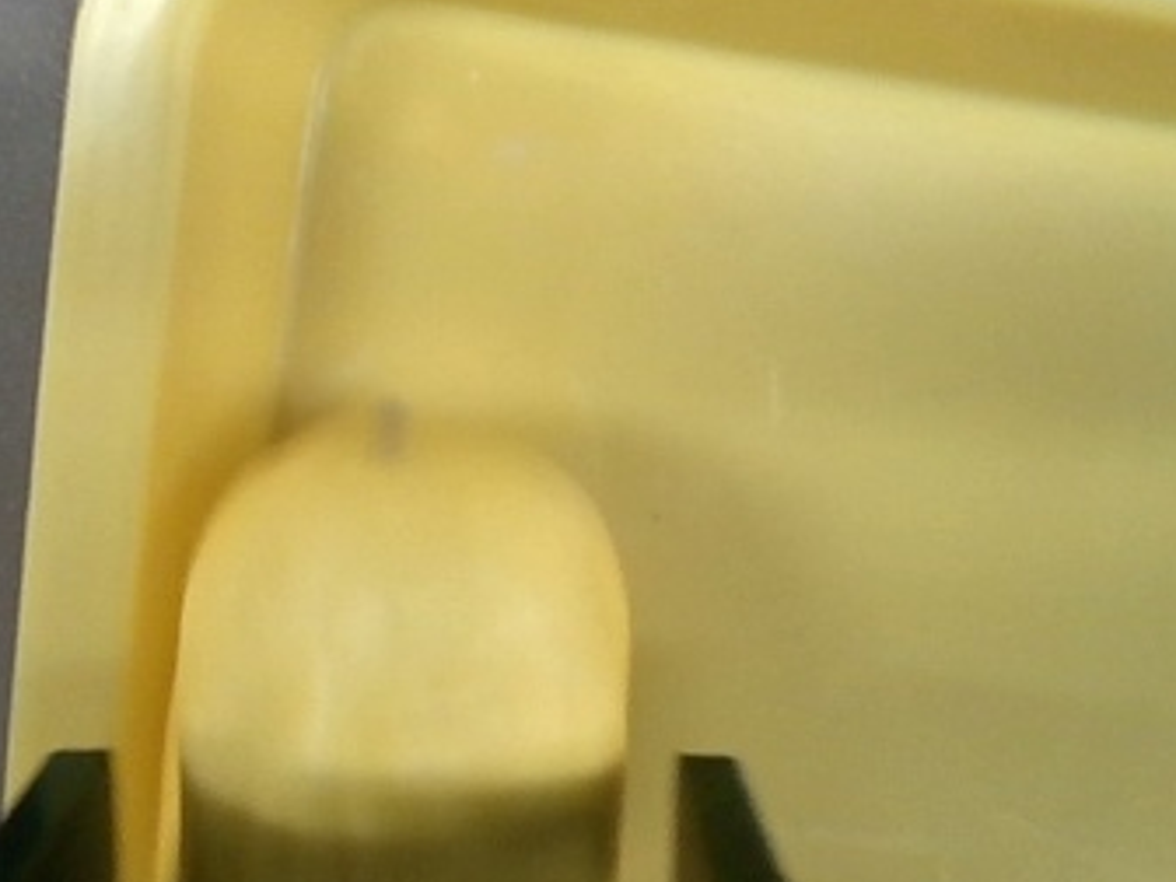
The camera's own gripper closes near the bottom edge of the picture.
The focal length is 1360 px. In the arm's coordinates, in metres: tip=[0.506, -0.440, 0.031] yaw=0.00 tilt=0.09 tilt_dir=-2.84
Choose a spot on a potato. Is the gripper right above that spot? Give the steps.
Potato: at (397, 785)
Spot straight below the gripper: (394, 874)
Error right in the image ~ 0.002 m
Error up in the image ~ 0.015 m
Image right, in the arm's axes = (cos(yaw), sin(yaw)) = (cos(0.00), sin(0.00)) = (1.000, 0.000)
Image up, in the arm's axes = (-sin(yaw), cos(yaw)) = (0.000, 1.000)
Move = error right * image right + error up * image up = 0.002 * (1.000, 0.000) + 0.015 * (0.000, 1.000) = (0.002, 0.015) m
Target = tip + move = (0.506, -0.440) + (0.002, 0.015) = (0.508, -0.425) m
Length of the move = sqrt(0.002**2 + 0.015**2) = 0.015 m
Lined up (within 0.02 m)? 0.015 < 0.02, so yes
